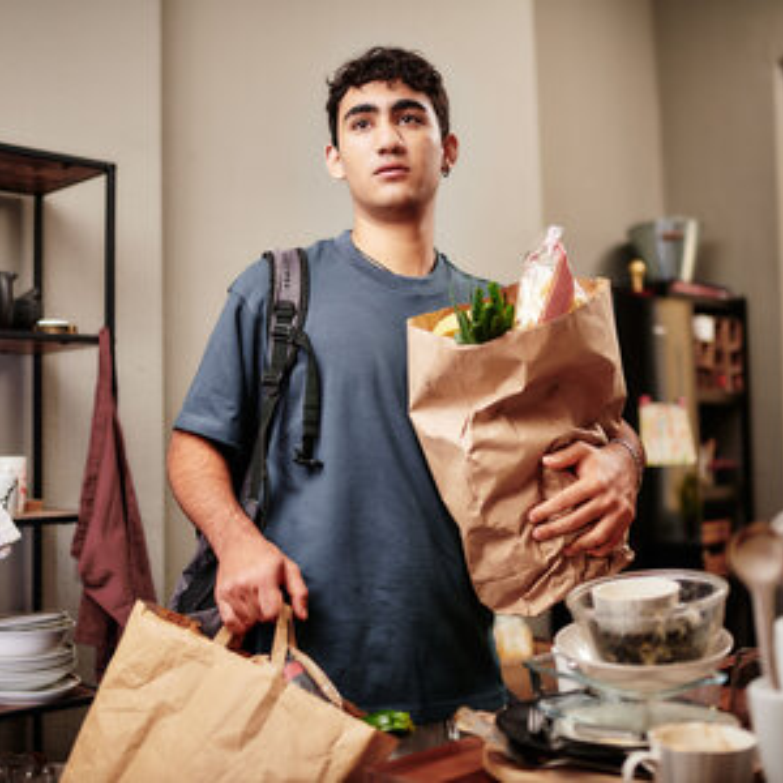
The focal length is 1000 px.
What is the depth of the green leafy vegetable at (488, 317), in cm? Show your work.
Edge pixels: (485, 283), (484, 343)
Real size ≈ 6.9 cm
Size in the image = sqrt((485 - 484)^2 + (343 - 283)^2) = 60 px
Depth = focal length * real size / size in the image = 1000 * 6.9 / 60 = 115.0 cm
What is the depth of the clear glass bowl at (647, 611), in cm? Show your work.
Edge pixels: (566, 603), (726, 603)
Real size ≈ 13.6 cm
Size in the image = 726 - 566 = 160 px
Depth = focal length * real size / size in the image = 1000 * 13.6 / 160 = 85.0 cm
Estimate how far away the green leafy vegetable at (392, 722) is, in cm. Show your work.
Edge pixels: (364, 716), (414, 728)
Real size ≈ 6.3 cm
Size in the image = sqrt((414 - 364)^2 + (728 - 716)^2) = 51 px
Depth = focal length * real size / size in the image = 1000 * 6.3 / 51 = 123.5 cm
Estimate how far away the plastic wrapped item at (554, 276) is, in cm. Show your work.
Edge pixels: (549, 226), (549, 321)
Real size ≈ 11.2 cm
Size in the image = 321 - 226 = 95 px
Depth = focal length * real size / size in the image = 1000 * 11.2 / 95 = 117.9 cm
